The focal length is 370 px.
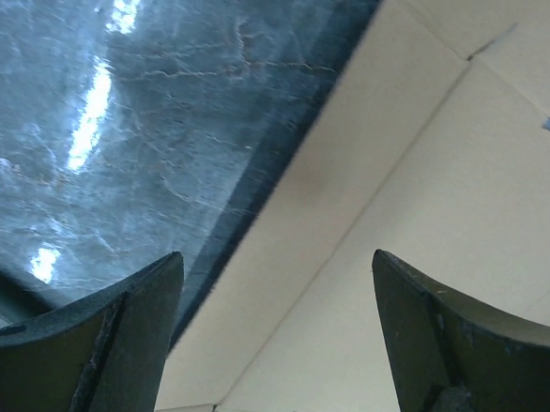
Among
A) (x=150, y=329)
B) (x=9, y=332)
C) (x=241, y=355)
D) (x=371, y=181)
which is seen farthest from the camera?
(x=241, y=355)

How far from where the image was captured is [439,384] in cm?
8.4

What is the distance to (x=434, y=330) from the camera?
87 millimetres

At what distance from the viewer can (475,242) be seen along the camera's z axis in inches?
8.65

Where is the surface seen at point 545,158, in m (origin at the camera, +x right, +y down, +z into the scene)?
(0.147, -0.026, 0.196)

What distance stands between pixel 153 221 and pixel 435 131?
5.49 inches

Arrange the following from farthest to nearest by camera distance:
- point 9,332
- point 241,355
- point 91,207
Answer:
point 241,355 > point 91,207 > point 9,332

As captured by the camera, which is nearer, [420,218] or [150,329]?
[150,329]

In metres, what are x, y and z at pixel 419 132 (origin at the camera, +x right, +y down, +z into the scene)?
(0.068, -0.035, 0.173)

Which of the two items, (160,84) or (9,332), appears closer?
(9,332)

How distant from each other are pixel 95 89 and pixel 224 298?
0.400 feet

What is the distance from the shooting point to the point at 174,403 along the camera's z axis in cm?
24.3

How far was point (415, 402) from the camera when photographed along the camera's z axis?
99 millimetres

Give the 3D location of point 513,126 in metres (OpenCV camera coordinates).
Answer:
(0.119, -0.040, 0.181)

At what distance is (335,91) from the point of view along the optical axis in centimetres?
15.5

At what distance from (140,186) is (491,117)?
0.167 metres

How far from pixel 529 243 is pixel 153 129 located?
0.234 meters

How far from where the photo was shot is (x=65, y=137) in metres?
0.143

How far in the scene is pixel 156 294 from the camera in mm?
116

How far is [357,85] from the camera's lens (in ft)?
0.508

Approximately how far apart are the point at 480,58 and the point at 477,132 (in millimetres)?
36

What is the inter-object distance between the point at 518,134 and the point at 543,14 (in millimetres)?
55
